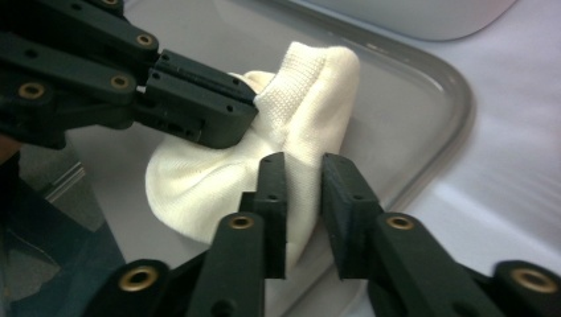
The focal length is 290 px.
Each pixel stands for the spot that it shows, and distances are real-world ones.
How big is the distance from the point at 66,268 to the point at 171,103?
0.354 ft

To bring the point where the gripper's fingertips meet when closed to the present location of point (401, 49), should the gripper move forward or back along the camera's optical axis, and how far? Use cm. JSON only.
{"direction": "forward", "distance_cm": 3.4}

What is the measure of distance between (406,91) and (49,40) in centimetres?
14.8

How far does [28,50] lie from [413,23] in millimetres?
157

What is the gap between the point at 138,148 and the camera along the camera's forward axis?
0.171 meters

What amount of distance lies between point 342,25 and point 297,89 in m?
0.101

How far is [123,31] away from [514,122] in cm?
15.5

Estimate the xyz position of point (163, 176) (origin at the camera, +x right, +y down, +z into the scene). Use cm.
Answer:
(-4.1, 0.6, 10.1)

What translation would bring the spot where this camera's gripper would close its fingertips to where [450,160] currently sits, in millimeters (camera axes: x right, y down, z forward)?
(59, -6, 2)

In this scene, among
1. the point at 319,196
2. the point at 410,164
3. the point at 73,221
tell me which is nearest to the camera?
the point at 319,196

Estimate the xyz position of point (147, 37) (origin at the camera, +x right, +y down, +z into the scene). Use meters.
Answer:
(-0.050, -0.046, 0.109)

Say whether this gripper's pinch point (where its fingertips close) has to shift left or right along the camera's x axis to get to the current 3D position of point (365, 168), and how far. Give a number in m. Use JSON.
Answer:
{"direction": "right", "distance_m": 0.028}

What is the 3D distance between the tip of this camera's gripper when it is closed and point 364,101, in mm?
55

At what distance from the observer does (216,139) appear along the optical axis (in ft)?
0.321

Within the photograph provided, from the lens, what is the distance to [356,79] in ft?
0.316

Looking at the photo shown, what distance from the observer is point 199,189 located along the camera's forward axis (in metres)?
0.095

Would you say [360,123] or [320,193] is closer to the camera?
[320,193]

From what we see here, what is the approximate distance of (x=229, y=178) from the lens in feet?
0.312

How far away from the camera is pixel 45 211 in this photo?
0.543 feet

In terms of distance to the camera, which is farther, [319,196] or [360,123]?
[360,123]

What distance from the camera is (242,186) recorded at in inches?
3.77

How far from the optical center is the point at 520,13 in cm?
14.0

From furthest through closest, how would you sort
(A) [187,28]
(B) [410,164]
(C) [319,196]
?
1. (A) [187,28]
2. (B) [410,164]
3. (C) [319,196]

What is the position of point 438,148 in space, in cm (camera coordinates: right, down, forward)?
(6.4, -0.4, 11.6)

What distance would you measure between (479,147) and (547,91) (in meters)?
0.038

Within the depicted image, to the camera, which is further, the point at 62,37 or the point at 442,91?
the point at 442,91

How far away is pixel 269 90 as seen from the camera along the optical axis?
3.69 inches
